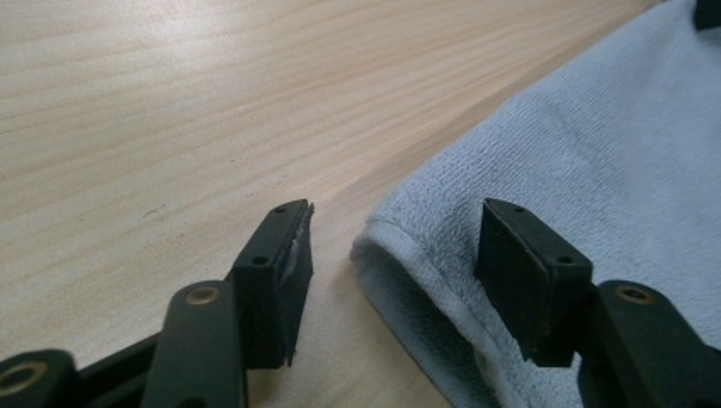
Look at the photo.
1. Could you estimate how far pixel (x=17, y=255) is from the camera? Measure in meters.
Maybe 0.094 m.
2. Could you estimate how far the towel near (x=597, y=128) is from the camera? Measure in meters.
It's about 0.170 m away.
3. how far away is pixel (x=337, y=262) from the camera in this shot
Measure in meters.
0.115 m or so.
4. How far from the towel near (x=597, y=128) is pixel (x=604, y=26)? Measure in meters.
Approximately 0.137 m.
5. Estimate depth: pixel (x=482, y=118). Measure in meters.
Around 0.170 m.
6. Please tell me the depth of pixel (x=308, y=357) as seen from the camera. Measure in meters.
0.102 m or so.
